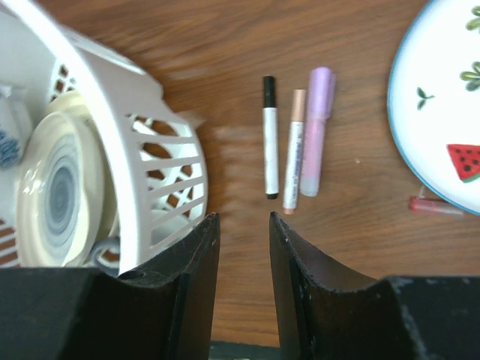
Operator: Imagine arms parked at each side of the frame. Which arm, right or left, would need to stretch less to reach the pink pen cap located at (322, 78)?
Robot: right
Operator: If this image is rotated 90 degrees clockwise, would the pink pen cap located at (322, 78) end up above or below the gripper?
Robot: below
